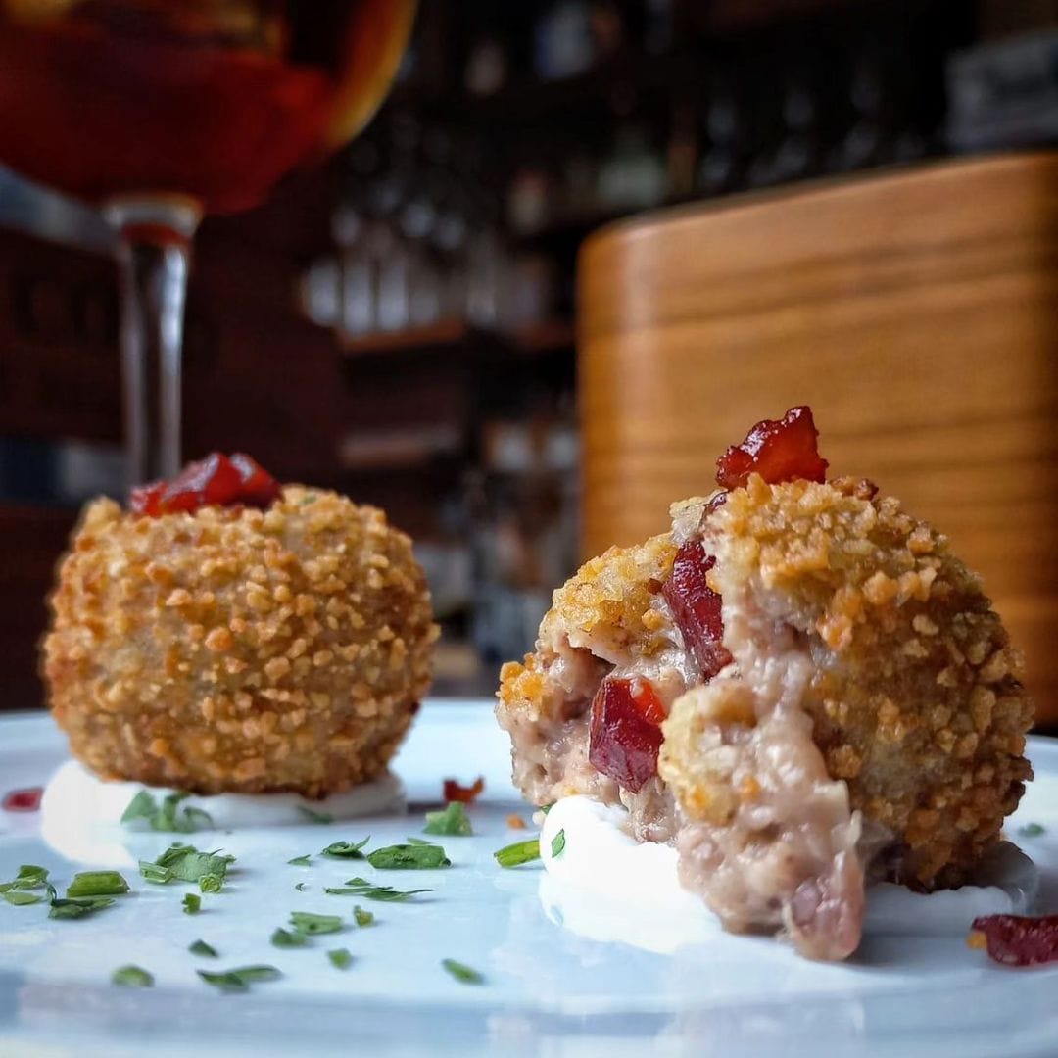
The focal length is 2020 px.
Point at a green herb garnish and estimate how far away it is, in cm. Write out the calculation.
Pixel: (374, 890)
Opposite edges: (325, 889), (431, 891)
Size in the image = sqrt((431 - 325)**2 + (891 - 889)**2) = 106 px
Real size ~ 1.1 cm
Depth = focal length * real size / size in the image = 2020 * 1.1 / 106 = 21.0 cm
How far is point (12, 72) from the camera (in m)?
0.271
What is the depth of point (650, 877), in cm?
20.7
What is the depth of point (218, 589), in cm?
25.3
